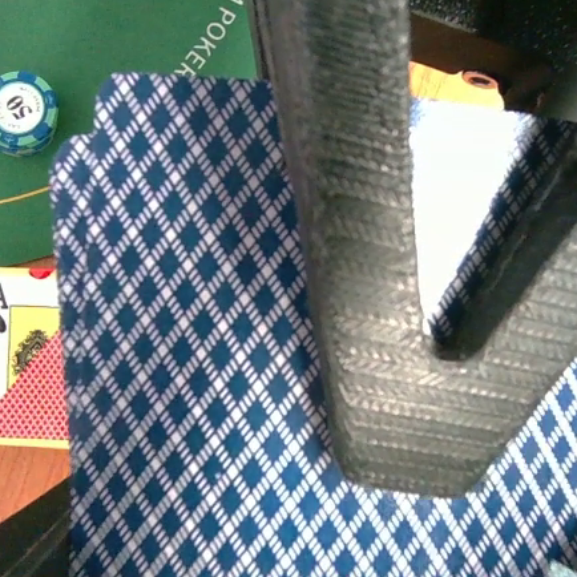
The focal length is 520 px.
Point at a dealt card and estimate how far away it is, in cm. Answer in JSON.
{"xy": [19, 382], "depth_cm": 26.5}
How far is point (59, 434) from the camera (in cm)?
26.4
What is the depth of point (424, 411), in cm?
5.2
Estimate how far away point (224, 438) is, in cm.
5.7
